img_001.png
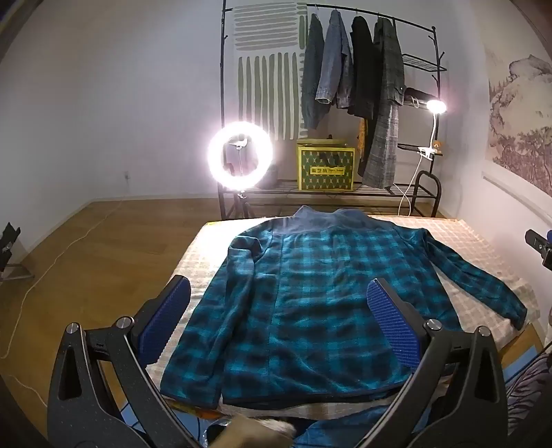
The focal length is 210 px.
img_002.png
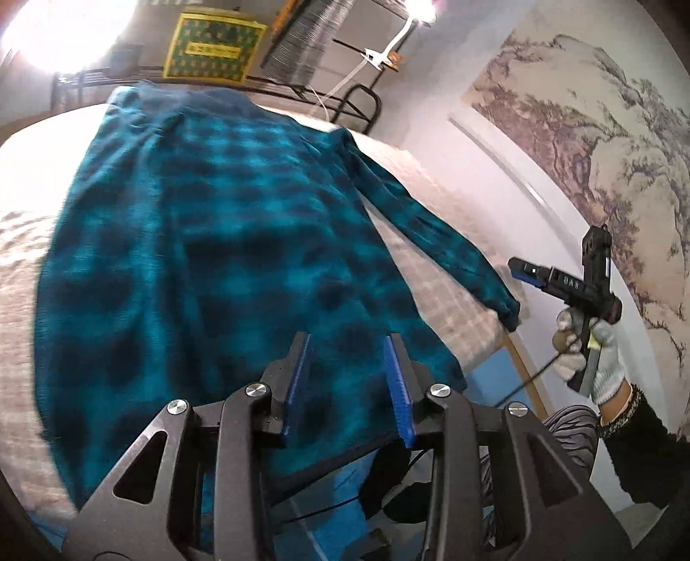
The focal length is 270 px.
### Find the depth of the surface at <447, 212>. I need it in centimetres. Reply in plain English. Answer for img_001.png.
Roughly 140.1 centimetres from the viewpoint.

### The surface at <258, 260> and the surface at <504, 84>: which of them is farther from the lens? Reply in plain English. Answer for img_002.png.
The more distant is the surface at <504, 84>.

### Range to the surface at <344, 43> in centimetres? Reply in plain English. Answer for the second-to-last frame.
Somewhere near 74.2 centimetres.

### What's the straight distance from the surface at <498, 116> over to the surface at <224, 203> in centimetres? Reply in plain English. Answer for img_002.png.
Around 127.8 centimetres, point to point.

